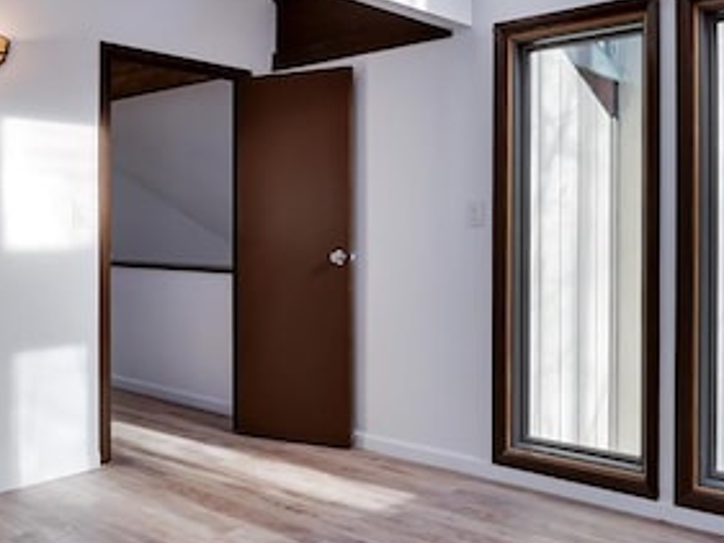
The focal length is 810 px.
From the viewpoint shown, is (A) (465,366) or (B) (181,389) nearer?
(A) (465,366)

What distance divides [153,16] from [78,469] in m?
2.19

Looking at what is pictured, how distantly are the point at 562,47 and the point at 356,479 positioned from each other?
213 centimetres

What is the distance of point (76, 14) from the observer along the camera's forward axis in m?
3.96

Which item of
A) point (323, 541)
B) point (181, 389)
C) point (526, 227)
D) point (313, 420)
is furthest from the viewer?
point (181, 389)

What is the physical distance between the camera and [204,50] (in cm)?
442

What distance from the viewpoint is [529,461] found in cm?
347

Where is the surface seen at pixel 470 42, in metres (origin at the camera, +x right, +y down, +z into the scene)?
(0.50, -1.06, 3.64)

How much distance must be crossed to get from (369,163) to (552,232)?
3.47 feet

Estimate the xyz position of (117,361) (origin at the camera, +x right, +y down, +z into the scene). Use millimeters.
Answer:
(-1622, 603, 6024)

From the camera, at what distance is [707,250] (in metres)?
2.91

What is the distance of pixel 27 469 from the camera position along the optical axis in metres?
3.91

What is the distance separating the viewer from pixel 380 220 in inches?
161

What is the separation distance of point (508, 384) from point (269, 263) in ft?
5.35

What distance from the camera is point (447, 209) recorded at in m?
3.78

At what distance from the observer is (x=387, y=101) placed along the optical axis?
402 centimetres

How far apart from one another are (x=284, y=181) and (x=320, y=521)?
1.94 m

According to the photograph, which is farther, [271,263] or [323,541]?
[271,263]

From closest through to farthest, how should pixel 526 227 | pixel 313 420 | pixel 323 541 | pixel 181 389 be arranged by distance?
pixel 323 541
pixel 526 227
pixel 313 420
pixel 181 389

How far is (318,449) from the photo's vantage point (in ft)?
14.1

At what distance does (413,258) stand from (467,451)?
0.95m

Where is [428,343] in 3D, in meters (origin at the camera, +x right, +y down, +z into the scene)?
(0.34, 0.34, 3.90)
